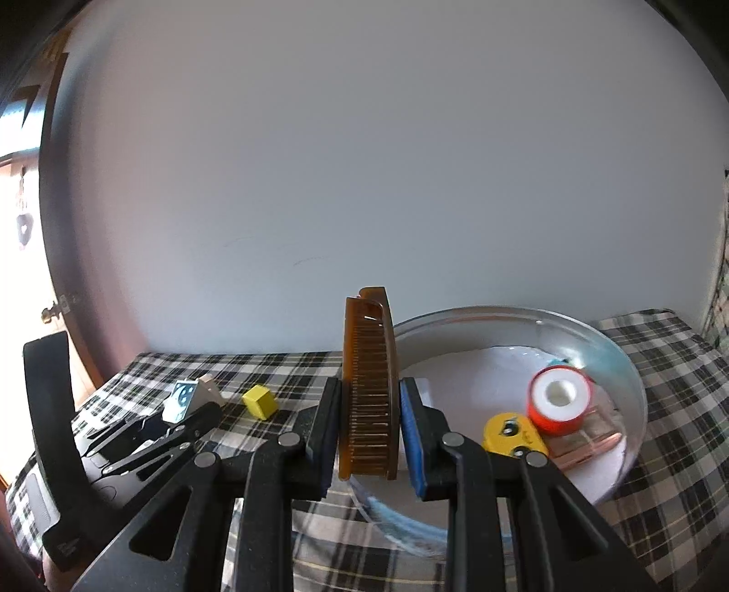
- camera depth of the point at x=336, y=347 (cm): 40.8
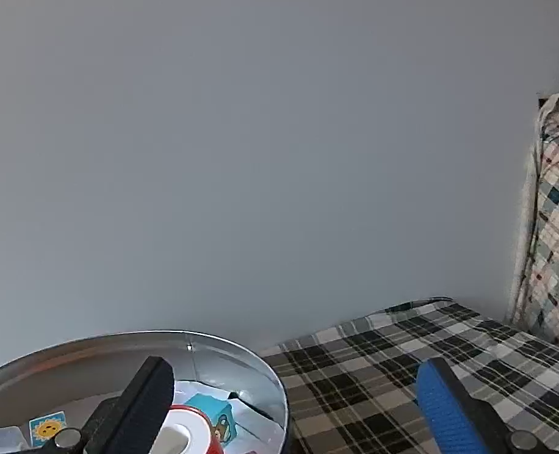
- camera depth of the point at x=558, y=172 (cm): 45.2
